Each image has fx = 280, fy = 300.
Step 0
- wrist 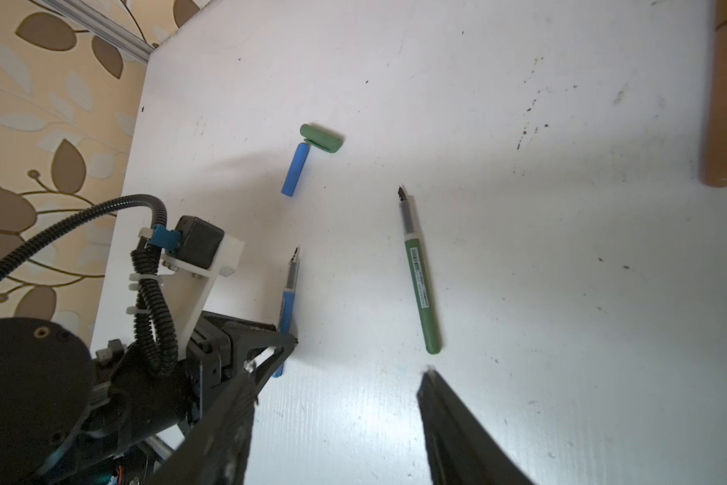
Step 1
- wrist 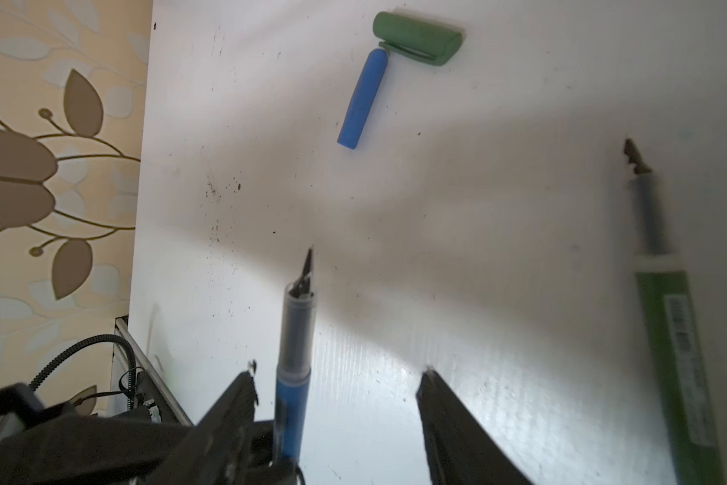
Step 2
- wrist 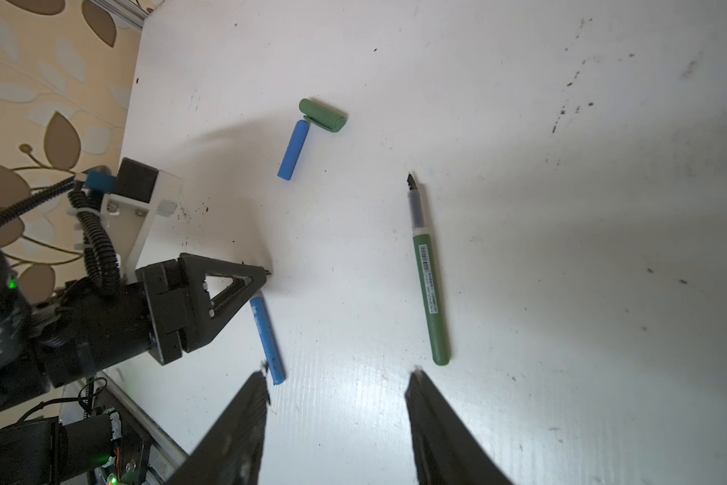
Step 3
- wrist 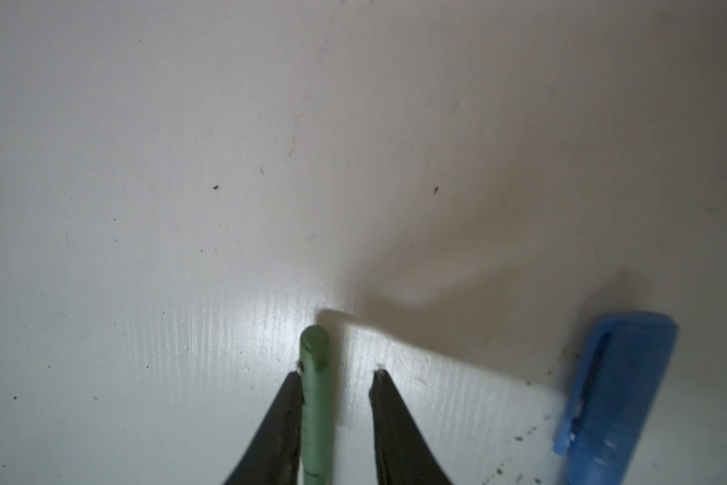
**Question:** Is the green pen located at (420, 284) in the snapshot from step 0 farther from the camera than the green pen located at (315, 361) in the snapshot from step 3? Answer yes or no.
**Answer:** yes

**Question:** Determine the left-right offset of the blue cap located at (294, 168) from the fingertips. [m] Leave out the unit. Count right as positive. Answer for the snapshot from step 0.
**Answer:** -0.045

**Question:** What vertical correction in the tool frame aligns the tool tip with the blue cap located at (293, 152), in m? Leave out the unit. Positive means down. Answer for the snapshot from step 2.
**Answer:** -0.025

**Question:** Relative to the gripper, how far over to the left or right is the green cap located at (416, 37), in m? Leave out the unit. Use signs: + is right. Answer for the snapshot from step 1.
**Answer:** 0.046

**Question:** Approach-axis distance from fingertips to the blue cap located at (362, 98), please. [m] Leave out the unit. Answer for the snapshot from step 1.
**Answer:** 0.134

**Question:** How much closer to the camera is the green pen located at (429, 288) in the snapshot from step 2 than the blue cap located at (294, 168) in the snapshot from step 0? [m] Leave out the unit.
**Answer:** 0.127

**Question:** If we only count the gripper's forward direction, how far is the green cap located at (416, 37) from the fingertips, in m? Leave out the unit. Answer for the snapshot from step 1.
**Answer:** 0.120

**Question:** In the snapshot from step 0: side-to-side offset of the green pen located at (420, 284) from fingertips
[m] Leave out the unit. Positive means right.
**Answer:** 0.065

